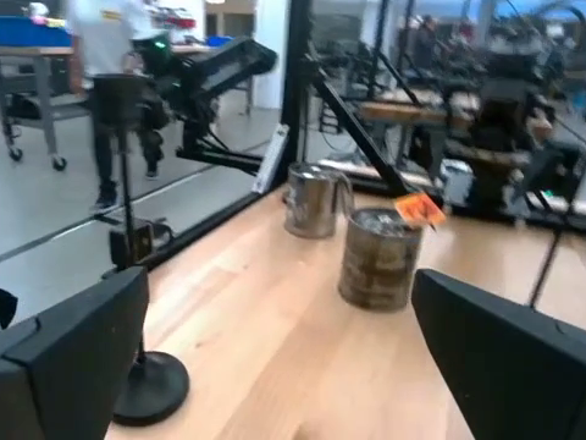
the orange tag at pixel (x=419, y=212) span across - 4.2 cm
measured depth of the orange tag at pixel (x=419, y=212) - 41.3 cm
